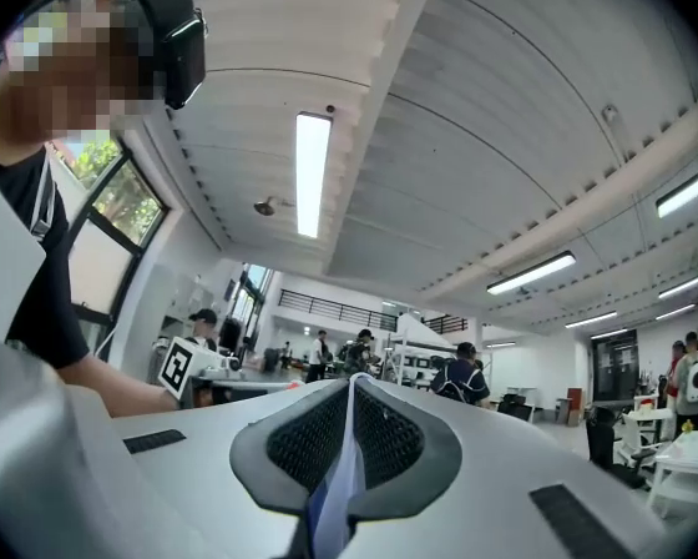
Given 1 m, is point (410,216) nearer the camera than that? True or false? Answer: false
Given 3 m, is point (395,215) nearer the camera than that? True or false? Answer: true
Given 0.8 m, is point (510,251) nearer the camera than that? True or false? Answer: false
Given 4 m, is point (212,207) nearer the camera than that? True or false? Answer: true
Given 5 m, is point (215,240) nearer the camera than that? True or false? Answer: true
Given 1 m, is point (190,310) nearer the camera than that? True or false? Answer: false
